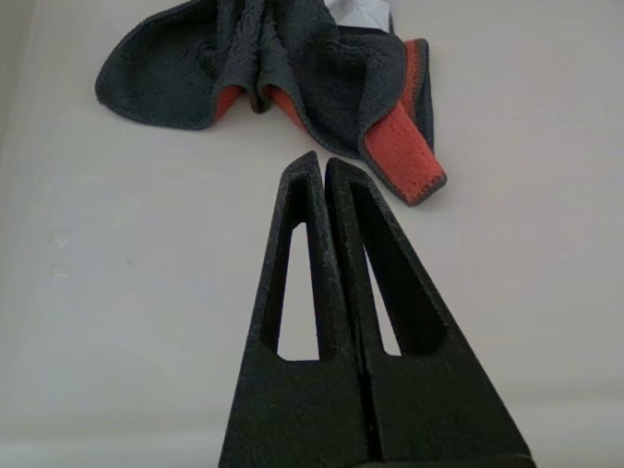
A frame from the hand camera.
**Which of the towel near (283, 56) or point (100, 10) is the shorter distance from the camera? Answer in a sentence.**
Comparing the towel near (283, 56) and point (100, 10), the smaller distance from the camera belongs to the towel near (283, 56).

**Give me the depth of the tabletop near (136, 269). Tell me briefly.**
The depth of the tabletop near (136, 269) is 27.9 cm.

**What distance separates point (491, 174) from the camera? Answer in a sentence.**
From where the picture was taken, point (491, 174) is about 30.5 cm away.

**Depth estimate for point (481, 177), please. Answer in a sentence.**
Relative to the camera, point (481, 177) sits at a depth of 30.4 cm.

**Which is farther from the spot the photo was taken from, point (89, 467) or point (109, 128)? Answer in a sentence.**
Of point (89, 467) and point (109, 128), the more remote from the camera is point (109, 128).

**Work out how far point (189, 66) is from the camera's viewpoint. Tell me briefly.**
The z-distance from the camera to point (189, 66) is 32.5 cm.

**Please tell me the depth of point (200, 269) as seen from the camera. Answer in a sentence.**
From the look of it, point (200, 269) is 28.0 cm from the camera.

